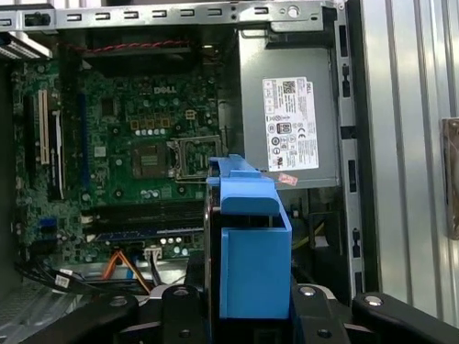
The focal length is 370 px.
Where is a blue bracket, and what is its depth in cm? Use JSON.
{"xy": [255, 260], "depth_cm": 10.7}
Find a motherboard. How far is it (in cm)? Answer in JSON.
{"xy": [115, 150], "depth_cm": 43.5}
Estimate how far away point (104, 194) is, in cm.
43.2
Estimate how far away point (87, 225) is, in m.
0.417
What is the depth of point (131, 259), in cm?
40.3
